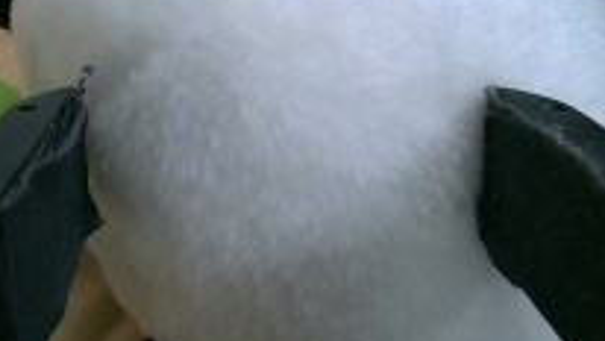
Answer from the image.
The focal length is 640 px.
1. In terms of distance to the camera, which is greater: the point at (95, 292) or the point at (309, 121)?
The point at (95, 292)
2. How far back from the lens is the point at (339, 192)? Answer in cm.
10.7 cm
3. distance camera the point at (51, 183)
Answer in cm.
7.9 cm
4. What's the length of the vector from the point at (450, 45) to the point at (309, 121)? Answer in cm.
2.6 cm
5. How far does the point at (450, 45) lie from the point of view of this shot? Answer in cm.
9.9 cm
6. Please report the distance between the lens and the point at (36, 336). Answer in cm.
7.7 cm
